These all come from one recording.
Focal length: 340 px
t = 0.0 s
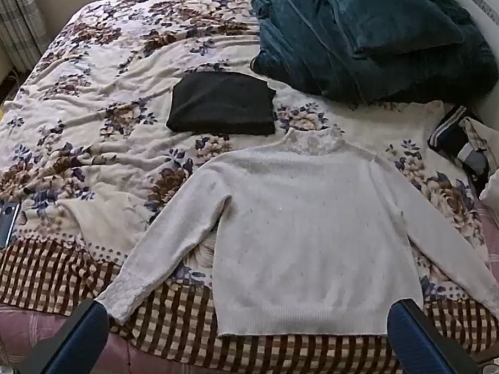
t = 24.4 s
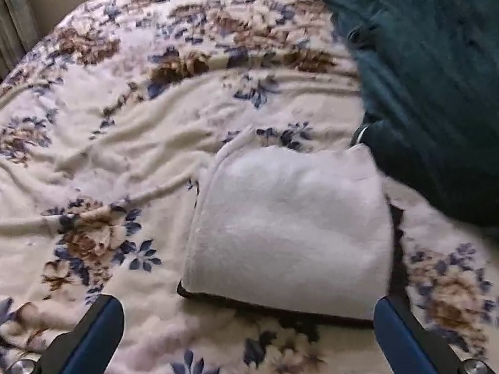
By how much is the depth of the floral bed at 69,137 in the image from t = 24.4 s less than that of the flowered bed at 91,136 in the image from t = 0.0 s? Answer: 34.5 cm
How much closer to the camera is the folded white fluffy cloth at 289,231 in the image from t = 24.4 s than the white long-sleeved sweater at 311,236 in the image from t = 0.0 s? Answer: 37.4 cm
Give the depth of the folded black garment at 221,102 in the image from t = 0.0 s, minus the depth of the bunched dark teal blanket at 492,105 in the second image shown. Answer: 50.3 cm
